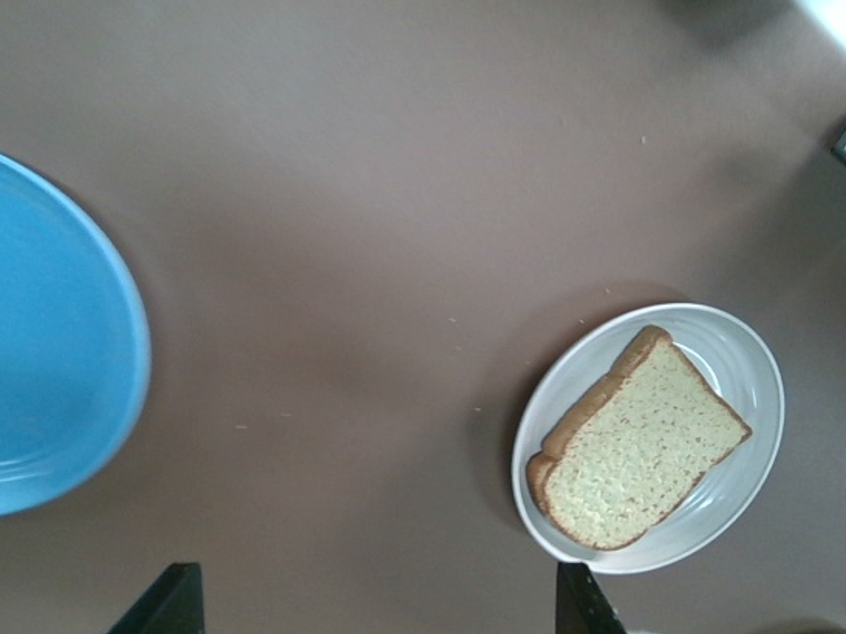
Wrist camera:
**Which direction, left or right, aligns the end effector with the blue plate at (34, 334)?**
Left.

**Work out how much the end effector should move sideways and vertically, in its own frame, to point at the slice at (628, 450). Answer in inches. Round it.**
Right: 6 in, down: 1 in.

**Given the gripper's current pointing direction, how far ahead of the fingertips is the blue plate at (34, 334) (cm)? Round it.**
About 15 cm.

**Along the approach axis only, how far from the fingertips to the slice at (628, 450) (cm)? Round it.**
About 24 cm.

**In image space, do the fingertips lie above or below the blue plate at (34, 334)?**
Below.

